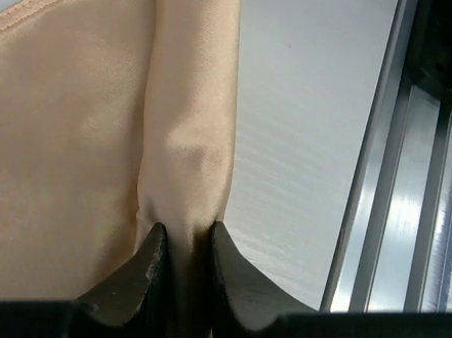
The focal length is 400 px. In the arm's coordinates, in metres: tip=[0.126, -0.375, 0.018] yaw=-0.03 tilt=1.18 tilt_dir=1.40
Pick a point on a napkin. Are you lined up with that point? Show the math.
Napkin: pixel (191, 119)
Spot straight below the gripper: (186, 232)
Error right in the picture ~ -0.001 m
Error up in the picture ~ 0.042 m
Picture right, in the arm's axes = (cos(yaw), sin(yaw)) = (cos(-0.03), sin(-0.03)) = (1.000, -0.030)
Picture up, in the arm's axes = (-sin(yaw), cos(yaw)) = (0.030, 1.000)
Move = error right * picture right + error up * picture up = -0.001 * (1.000, -0.030) + 0.042 * (0.030, 1.000) = (0.000, 0.042) m
New position = tip + move = (0.126, -0.375) + (0.000, 0.042) = (0.126, -0.333) m
Distance to move = sqrt(0.000**2 + 0.042**2) = 0.042 m
Lined up (within 0.02 m)? 0.042 >= 0.02, so no
